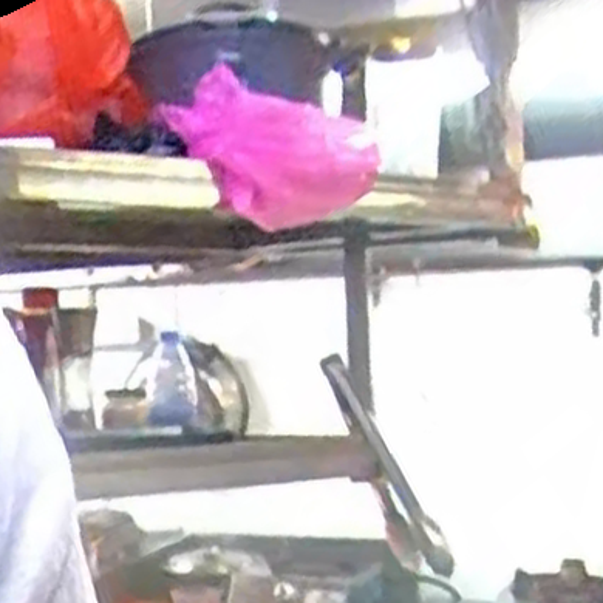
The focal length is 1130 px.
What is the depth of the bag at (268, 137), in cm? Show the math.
Edge pixels: (157, 105), (367, 194)
Real size ≈ 23.9 cm
Size in pixels = sqrt((367 - 157)^2 + (194 - 105)^2) = 228 px
Depth = focal length * real size / size in pixels = 1130 * 23.9 / 228 = 118.5 cm
